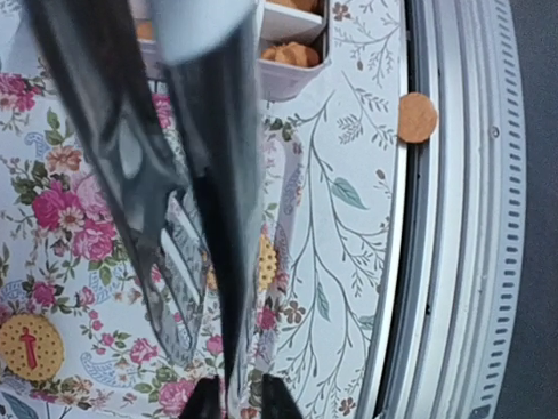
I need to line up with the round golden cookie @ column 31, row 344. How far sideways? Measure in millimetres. Left: 139 mm
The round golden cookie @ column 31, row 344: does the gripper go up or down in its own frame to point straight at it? Down
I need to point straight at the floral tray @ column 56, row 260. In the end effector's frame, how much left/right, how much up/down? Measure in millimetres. Left: 121 mm, down: 52 mm
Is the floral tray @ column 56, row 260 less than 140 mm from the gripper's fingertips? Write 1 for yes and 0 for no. 0
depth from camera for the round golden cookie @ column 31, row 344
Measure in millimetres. About 220 mm
